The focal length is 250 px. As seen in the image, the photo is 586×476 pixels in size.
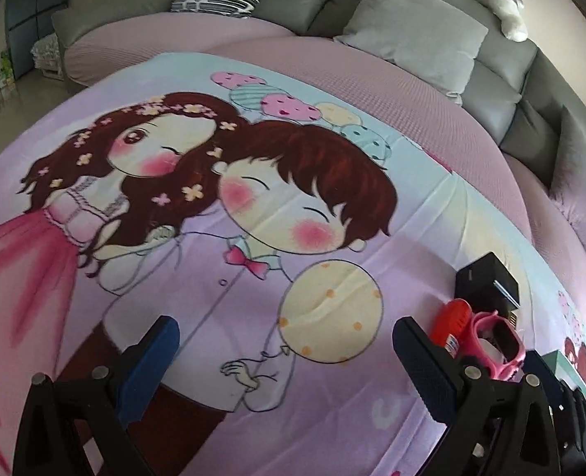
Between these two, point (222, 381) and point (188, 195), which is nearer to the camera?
point (222, 381)

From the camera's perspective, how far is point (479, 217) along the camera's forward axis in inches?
9.34

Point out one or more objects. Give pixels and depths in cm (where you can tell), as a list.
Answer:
- pink watch (500, 342)
- cartoon-printed cloth (211, 285): 13.0 cm
- red tube (452, 322): 13.8 cm
- black box (485, 278): 14.4 cm

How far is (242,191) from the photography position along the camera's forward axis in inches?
6.53

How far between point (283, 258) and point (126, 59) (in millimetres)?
695

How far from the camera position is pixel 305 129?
22.4 cm

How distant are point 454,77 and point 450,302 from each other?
0.717 m

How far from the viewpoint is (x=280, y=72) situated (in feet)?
1.114

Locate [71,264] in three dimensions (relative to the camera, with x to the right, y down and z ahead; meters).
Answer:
(-0.133, 0.015, 0.108)

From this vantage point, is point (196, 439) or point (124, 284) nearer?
point (196, 439)

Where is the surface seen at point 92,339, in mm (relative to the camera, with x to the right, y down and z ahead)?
(-104, 52, 93)

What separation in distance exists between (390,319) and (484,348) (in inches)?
3.03

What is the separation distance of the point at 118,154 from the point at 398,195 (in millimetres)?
237

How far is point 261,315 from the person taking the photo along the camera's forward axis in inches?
5.08

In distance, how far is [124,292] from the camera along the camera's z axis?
0.368 feet

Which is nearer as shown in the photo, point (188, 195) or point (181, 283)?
point (181, 283)

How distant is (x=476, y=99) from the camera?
574mm

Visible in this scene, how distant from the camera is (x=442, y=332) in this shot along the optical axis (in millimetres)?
134
